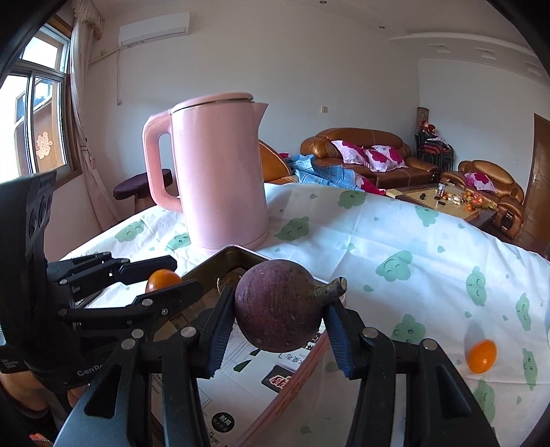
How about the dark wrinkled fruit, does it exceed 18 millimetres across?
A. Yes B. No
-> A.
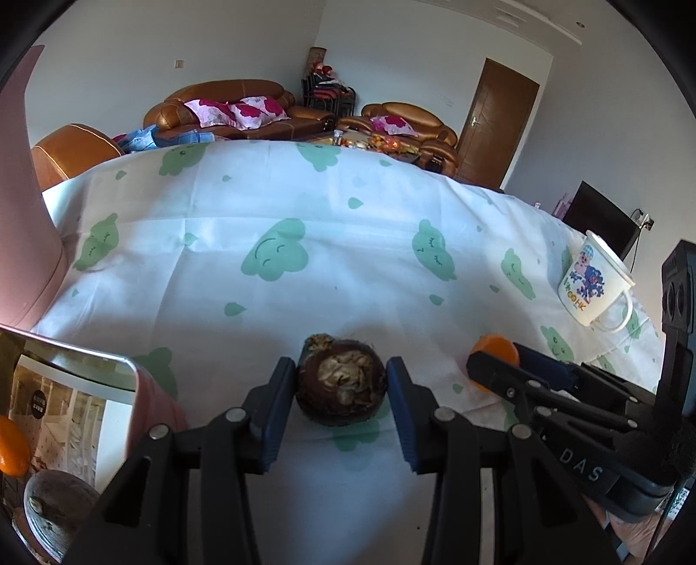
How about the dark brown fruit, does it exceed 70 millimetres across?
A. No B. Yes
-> A.
